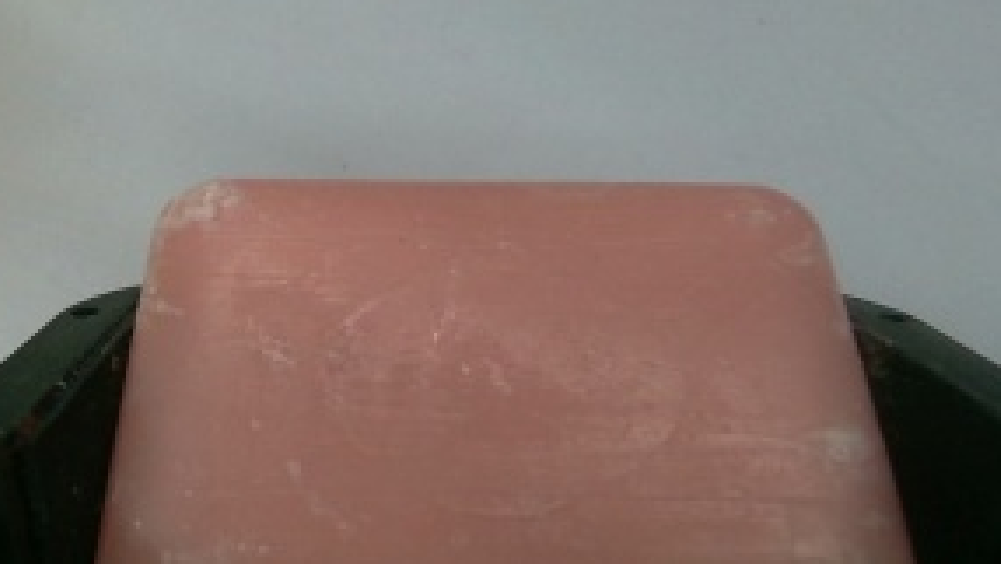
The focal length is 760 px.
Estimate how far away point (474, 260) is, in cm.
7.8
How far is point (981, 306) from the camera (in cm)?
11.2
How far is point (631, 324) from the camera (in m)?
0.075
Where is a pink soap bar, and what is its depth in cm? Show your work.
Location: (502, 457)
Endpoints: (120, 434), (876, 434)
Span in pixels = 876 - 120 = 756 px
True span: about 7.2 cm
Depth = focal length * true span / span in pixels = 760 * 7.2 / 756 = 7.2 cm
